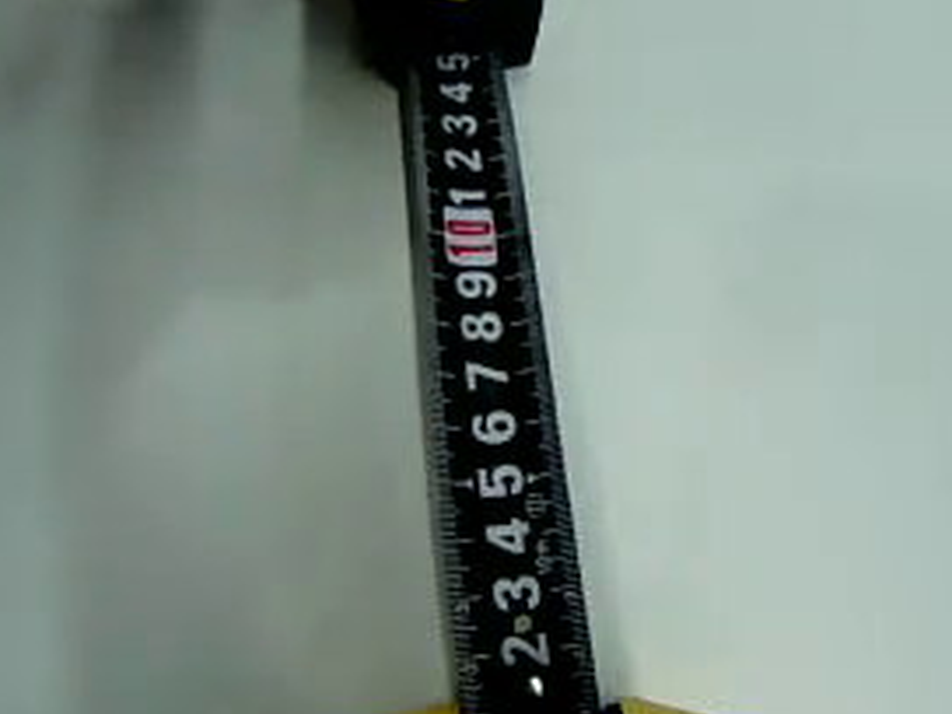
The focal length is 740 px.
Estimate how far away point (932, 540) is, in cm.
13.2
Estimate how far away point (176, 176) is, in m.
0.165
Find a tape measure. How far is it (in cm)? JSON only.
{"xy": [526, 691], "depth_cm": 10.9}
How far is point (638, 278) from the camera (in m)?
0.152
